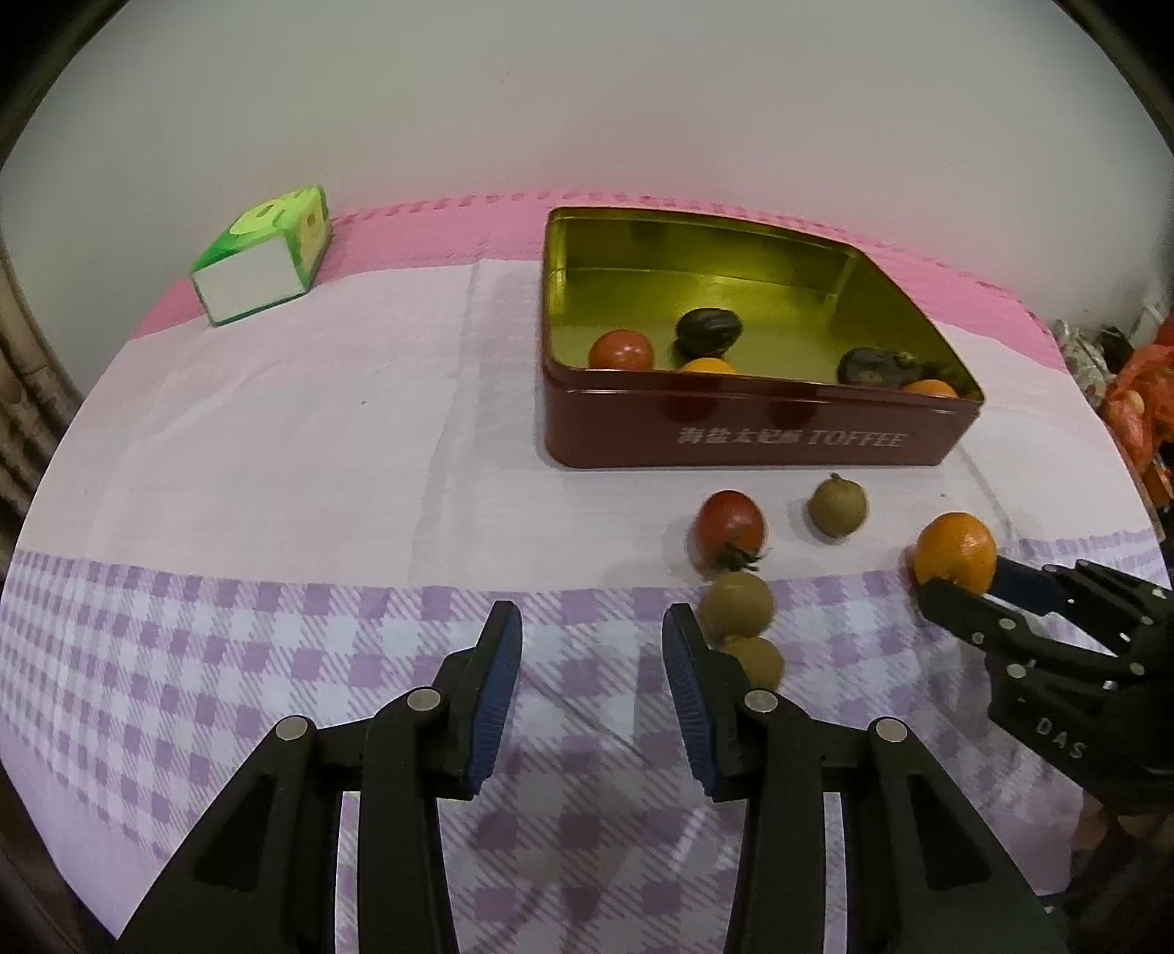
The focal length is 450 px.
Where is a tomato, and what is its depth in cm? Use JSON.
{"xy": [621, 349], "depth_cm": 19.6}
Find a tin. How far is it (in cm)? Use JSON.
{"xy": [749, 434], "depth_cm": 17.6}
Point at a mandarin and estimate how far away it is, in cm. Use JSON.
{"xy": [954, 551], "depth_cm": 13.6}
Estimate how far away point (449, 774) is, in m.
0.059
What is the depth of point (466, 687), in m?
0.078
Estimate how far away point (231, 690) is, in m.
0.123
